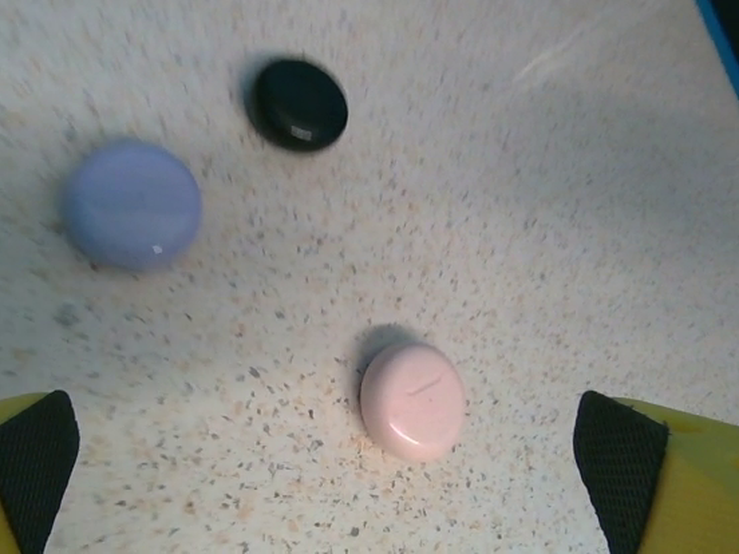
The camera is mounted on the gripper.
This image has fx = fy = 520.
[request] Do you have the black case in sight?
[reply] Yes
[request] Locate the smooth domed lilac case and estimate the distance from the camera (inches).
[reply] (133, 205), 7.3 in
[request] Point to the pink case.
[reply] (411, 400)
